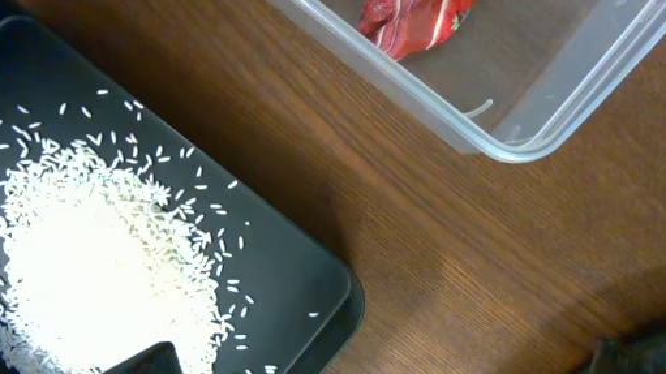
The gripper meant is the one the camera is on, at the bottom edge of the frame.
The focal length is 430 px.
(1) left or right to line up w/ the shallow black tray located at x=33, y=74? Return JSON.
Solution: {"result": "left"}
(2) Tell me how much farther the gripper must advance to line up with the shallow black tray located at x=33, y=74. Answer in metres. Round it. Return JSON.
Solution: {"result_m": 0.17}
